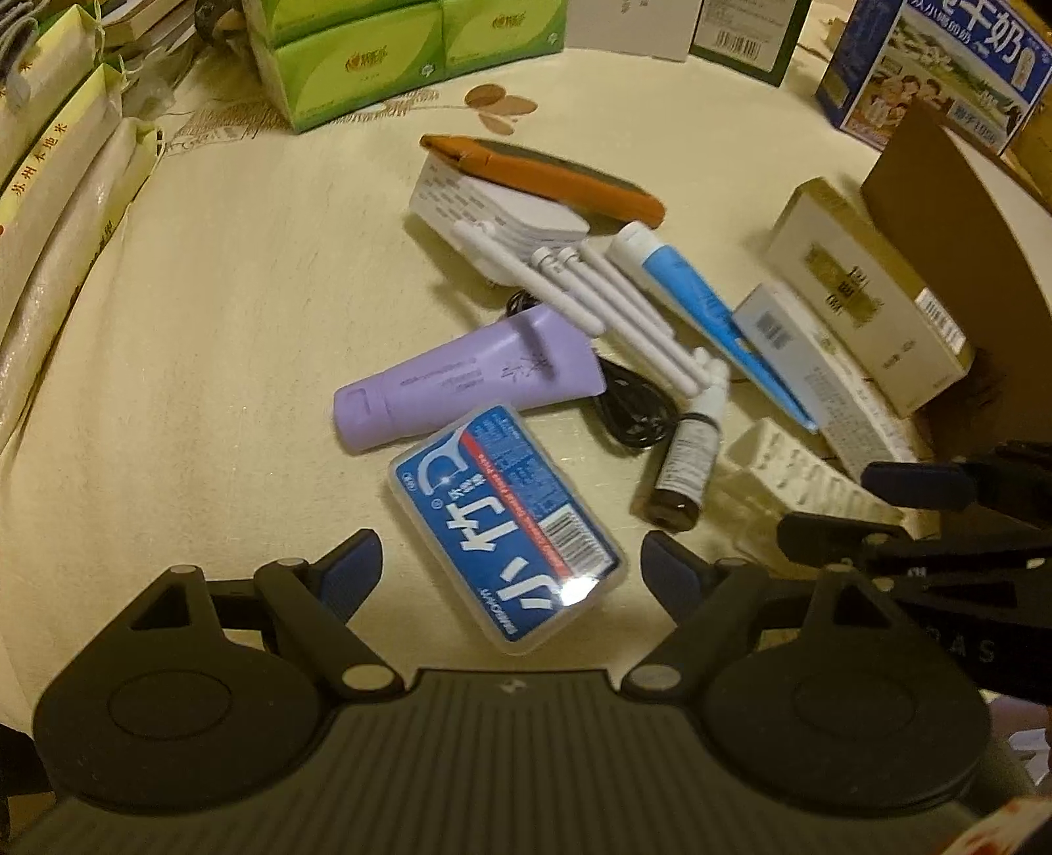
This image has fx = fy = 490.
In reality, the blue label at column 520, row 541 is 48 millimeters wide.
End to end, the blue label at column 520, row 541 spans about 76 millimeters.
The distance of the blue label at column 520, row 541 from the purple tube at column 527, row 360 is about 77 millimeters.
